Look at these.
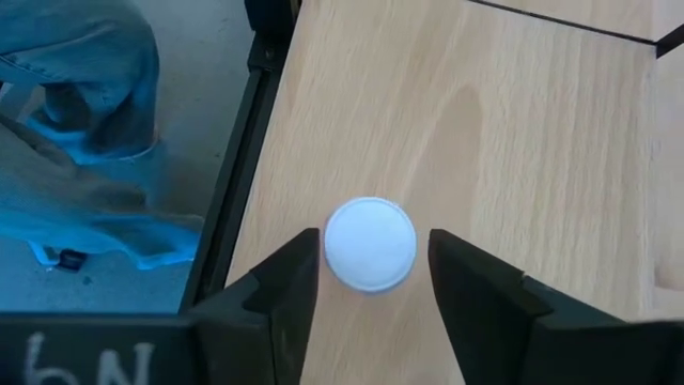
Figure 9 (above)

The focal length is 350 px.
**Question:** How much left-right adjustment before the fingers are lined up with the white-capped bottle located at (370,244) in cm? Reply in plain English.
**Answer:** About 0.3 centimeters to the left.

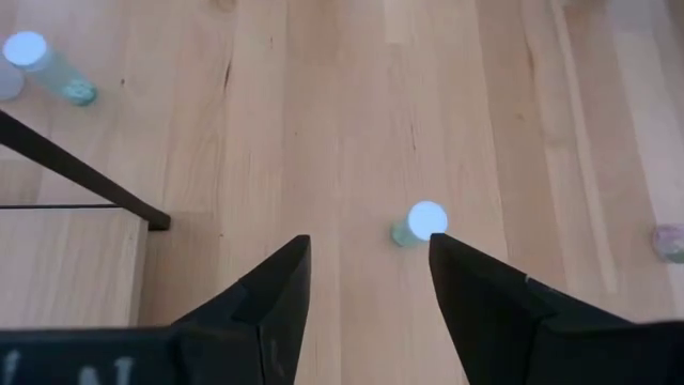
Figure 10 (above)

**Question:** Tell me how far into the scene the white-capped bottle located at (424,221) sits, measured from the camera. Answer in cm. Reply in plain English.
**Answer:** It's roughly 22.8 centimeters from the lens.

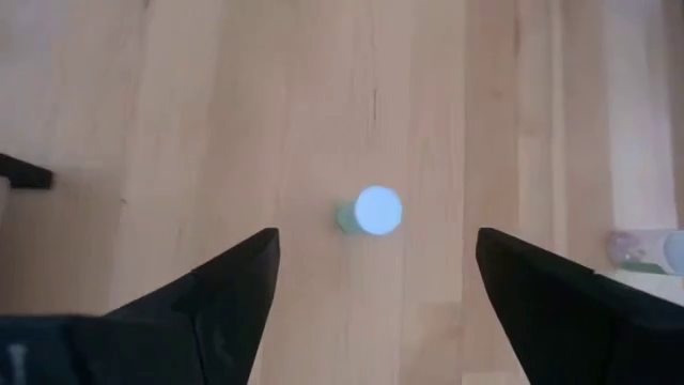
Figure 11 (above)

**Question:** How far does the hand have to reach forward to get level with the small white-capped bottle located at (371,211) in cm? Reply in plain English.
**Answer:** About 7.4 centimeters.

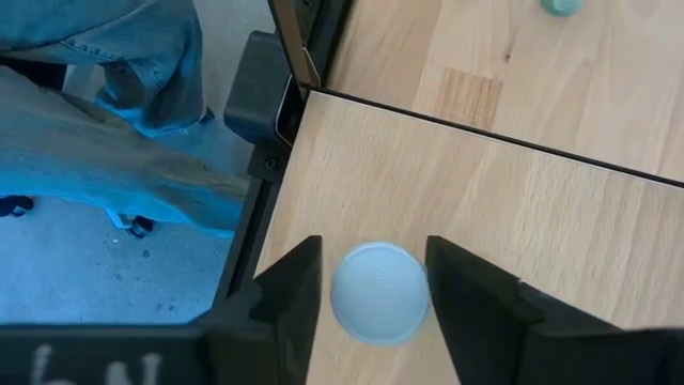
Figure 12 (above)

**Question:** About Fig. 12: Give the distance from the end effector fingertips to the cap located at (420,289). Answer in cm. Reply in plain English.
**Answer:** approx 2.3 centimeters

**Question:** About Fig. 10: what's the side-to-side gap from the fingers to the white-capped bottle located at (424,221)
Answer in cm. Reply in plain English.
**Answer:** About 4.3 centimeters to the right, I think.

